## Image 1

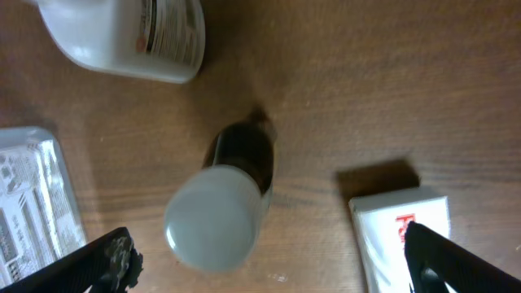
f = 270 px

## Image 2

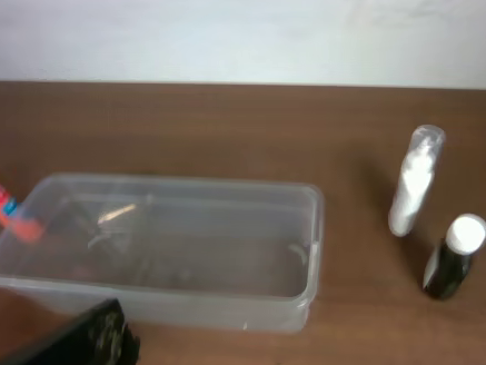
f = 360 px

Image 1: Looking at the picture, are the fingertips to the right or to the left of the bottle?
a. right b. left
a. right
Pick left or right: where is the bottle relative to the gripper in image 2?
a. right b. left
a. right
